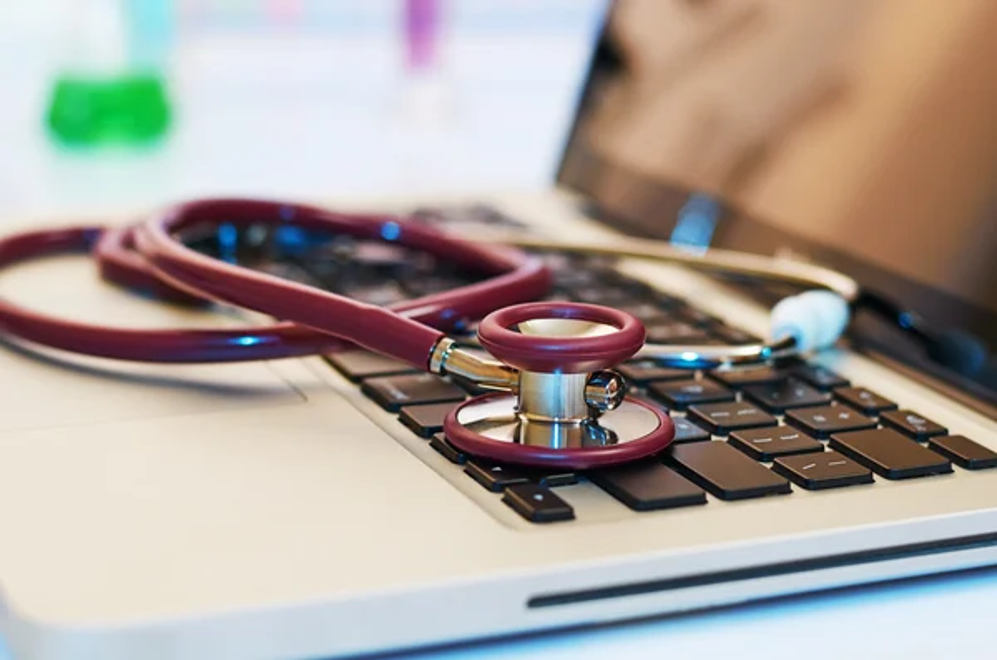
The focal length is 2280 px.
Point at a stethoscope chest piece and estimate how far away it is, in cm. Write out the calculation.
Pixel: (560, 391)
Opposite edges: (447, 416), (665, 414)
Span in pixels = √((665 - 447)² + (416 - 414)²) = 218 px
Real span ≈ 4.3 cm
Distance from the camera = focal length × real span / span in pixels = 2280 × 4.3 / 218 = 45.0 cm
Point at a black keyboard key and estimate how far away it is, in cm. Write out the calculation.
Pixel: (889, 454)
Opposite edges: (831, 439), (951, 469)
Span in pixels = √((951 - 831)² + (469 - 439)²) = 124 px
Real span ≈ 2.4 cm
Distance from the camera = focal length × real span / span in pixels = 2280 × 2.4 / 124 = 44.1 cm
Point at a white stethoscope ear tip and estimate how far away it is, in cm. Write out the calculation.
Pixel: (810, 320)
Opposite edges: (771, 325), (849, 315)
Span in pixels = √((849 - 771)² + (325 - 315)²) = 79 px
Real span ≈ 1.8 cm
Distance from the camera = focal length × real span / span in pixels = 2280 × 1.8 / 79 = 51.9 cm
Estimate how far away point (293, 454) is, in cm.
45.3
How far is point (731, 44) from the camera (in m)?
0.65
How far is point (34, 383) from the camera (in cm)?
50.2
